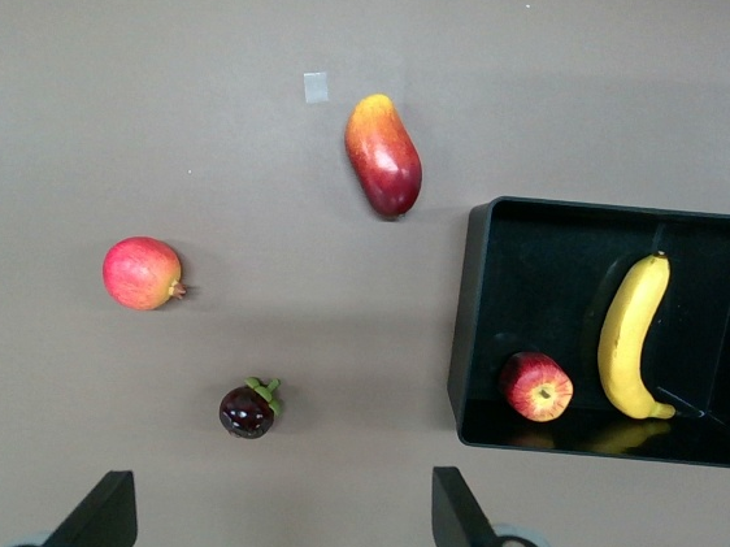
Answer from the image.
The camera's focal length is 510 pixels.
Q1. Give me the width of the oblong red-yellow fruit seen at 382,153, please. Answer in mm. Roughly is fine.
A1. 62 mm

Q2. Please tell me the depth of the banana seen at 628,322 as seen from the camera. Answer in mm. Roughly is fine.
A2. It's about 526 mm away.

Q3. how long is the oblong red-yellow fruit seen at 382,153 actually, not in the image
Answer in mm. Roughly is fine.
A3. I'd say 113 mm.

